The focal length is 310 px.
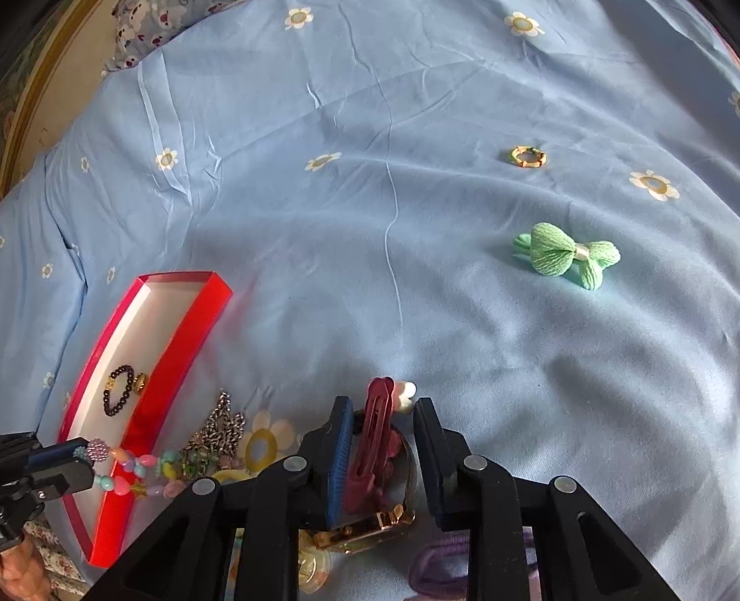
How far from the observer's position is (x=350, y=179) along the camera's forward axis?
26.7cm

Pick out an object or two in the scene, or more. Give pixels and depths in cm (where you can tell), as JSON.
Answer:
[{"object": "red box", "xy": [187, 353], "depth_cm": 20.9}, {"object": "small gold ring", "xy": [528, 156]}, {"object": "purple hair tie", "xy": [435, 567]}, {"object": "gold watch", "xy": [372, 530], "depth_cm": 8.1}, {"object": "strand", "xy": [134, 464]}, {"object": "maroon hair clip", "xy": [372, 438], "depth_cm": 10.7}]

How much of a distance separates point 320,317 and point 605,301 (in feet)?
0.511

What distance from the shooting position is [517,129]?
0.792ft

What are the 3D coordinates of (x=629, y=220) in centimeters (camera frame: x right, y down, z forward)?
(15.6, -5.3, 13.0)

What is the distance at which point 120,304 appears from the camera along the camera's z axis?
304 millimetres

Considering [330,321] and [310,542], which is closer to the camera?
[310,542]

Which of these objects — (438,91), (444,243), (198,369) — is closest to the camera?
(444,243)

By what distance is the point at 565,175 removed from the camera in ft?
0.586

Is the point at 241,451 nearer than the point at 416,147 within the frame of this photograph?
Yes

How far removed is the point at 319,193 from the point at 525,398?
0.250m

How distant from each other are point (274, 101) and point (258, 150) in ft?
0.275

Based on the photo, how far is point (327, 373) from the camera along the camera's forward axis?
0.157m

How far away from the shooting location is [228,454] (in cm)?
14.8

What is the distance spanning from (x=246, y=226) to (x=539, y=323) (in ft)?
0.897

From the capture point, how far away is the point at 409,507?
0.311 feet

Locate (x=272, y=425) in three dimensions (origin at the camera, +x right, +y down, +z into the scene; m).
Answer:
(-0.054, 0.067, 0.150)

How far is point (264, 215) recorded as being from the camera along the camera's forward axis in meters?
0.281
